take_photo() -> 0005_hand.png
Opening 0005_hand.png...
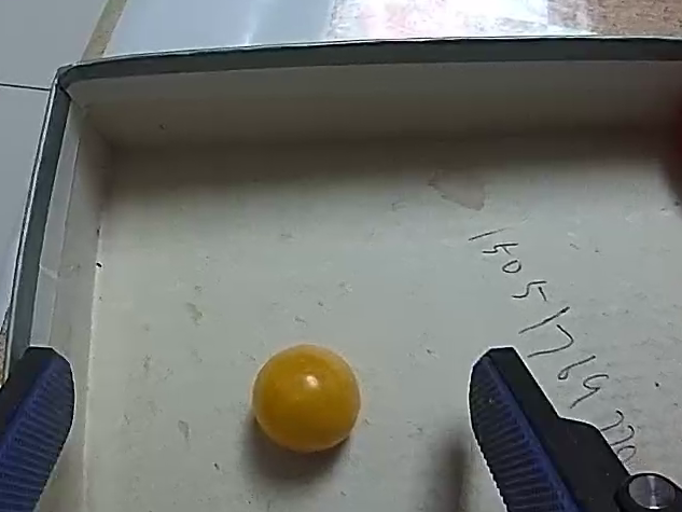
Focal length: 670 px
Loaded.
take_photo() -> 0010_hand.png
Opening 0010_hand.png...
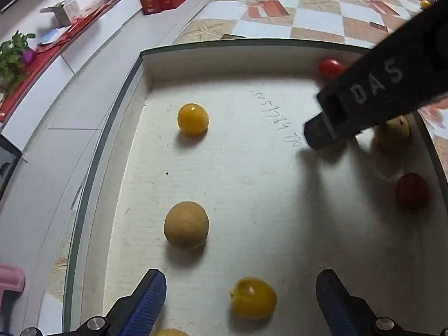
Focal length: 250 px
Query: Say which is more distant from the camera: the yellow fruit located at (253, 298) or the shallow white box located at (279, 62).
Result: The shallow white box.
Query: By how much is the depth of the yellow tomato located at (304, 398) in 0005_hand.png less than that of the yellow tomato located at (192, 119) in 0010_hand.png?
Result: 0.036 metres.
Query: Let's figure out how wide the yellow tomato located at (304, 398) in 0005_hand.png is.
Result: About 0.021 metres.
